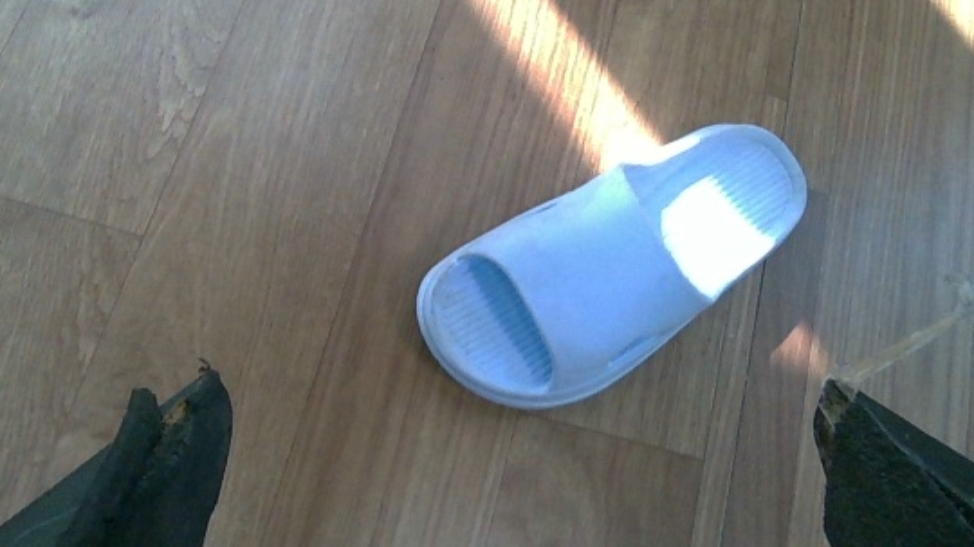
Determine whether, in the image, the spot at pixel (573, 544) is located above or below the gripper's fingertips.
Below
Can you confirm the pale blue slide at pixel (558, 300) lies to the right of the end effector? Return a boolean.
True
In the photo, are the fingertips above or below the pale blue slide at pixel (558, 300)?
Below
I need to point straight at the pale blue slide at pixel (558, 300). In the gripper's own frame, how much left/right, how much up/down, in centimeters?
4.6 cm to the right; 14.1 cm down
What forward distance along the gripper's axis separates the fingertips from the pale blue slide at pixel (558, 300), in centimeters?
About 23.0 cm
